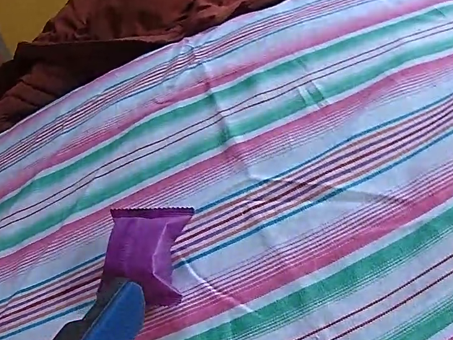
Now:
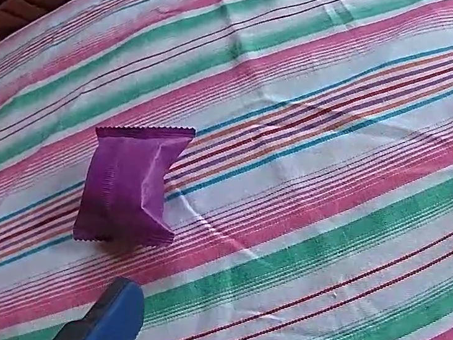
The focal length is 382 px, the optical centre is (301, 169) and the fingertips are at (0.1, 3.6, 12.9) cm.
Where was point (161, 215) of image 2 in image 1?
[170, 280]
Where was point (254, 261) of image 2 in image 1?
[249, 313]
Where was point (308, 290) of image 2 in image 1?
[295, 335]
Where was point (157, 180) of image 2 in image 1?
[165, 252]
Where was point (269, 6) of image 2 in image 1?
[250, 92]
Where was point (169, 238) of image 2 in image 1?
[178, 299]
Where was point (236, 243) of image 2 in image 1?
[233, 300]
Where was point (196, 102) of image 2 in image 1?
[193, 184]
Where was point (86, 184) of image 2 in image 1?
[106, 258]
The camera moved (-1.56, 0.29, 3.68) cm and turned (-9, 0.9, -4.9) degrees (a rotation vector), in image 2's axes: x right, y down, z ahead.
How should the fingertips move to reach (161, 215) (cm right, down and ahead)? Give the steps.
In image 1: (170, 280)
Lens distortion: too large to triangulate
Depth by eye ≈ 17.6 cm
Right of the camera ≈ -6.8 cm
Down from the camera ≈ 2.2 cm
Offset = (right, down, depth) − fingertips = (-6.8, 2.2, 17.6) − (0.1, 3.6, 12.9) = (-6.9, -1.4, 4.7) cm
Would closing now pinch that exact spot? no
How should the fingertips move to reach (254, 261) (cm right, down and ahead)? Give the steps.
In image 1: (249, 313)
Lens distortion: too large to triangulate
Depth by eye ≈ 17.0 cm
Right of the camera = (x − centre x) × depth ÷ focal length = (254 − 301) × 17.0 ÷ 382 = -2.1 cm
Down from the camera = (y − centre y) × depth ÷ focal length = (261 − 169) × 17.0 ÷ 382 = 4.1 cm
Offset = (right, down, depth) − fingertips = (-2.1, 4.1, 17.0) − (0.1, 3.6, 12.9) = (-2.2, 0.5, 4.1) cm
Would closing now pinch that exact spot? no
